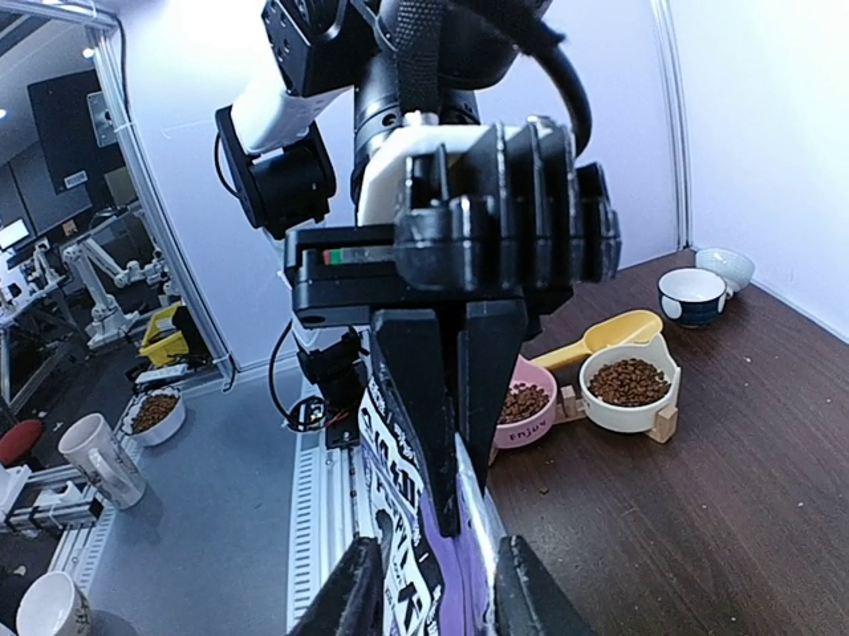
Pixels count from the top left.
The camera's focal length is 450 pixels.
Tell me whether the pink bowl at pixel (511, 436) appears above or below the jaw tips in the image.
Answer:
above
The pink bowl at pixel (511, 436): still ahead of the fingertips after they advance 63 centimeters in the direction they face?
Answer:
no
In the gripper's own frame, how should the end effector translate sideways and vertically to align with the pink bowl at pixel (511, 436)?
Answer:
right: 9.0 centimeters, down: 24.2 centimeters
